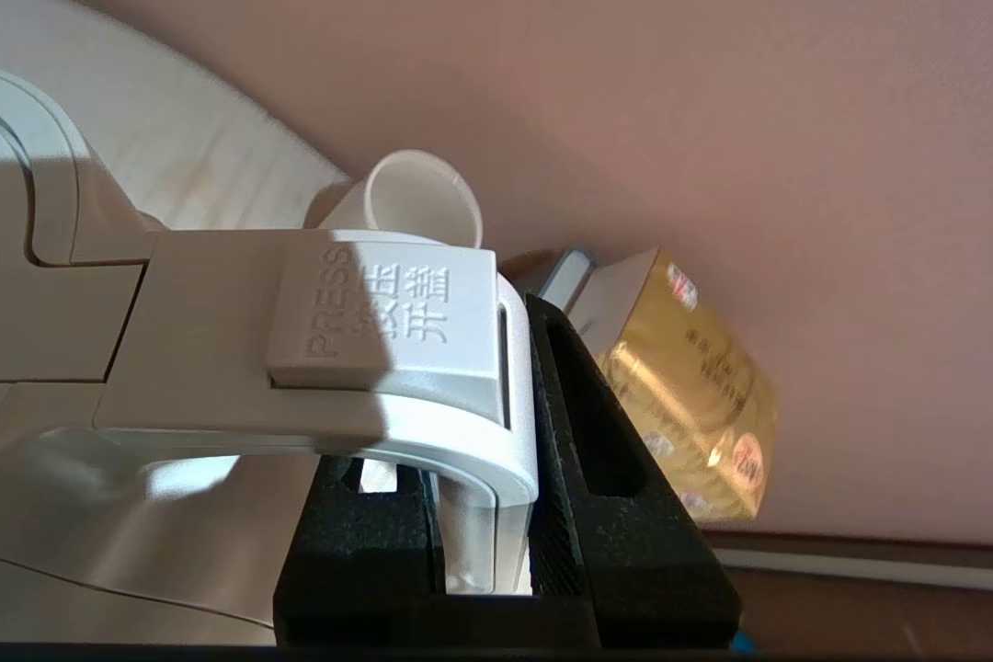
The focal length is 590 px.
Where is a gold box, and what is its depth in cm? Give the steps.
Location: (683, 386)
Edge pixels: (616, 264), (762, 500)
Apparent size = √((762 − 616)² + (500 − 264)²) = 278 px
Real size ≈ 15.9 cm
Depth = focal length × real size / apparent size = 590 × 15.9 / 278 = 33.7 cm
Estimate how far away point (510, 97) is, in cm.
33.0
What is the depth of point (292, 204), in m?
0.388
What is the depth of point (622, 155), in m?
0.336
